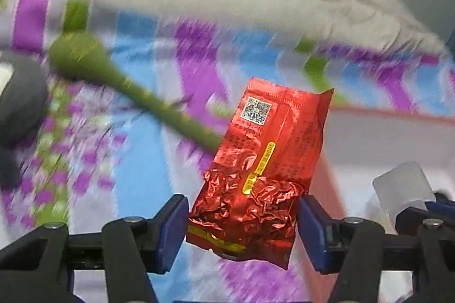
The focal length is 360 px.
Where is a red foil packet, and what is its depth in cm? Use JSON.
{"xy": [243, 213], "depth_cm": 15.2}
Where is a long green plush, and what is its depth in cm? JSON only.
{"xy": [76, 54], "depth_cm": 54.6}
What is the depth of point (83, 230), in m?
0.370
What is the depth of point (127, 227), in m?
0.095
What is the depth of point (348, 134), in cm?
50.8
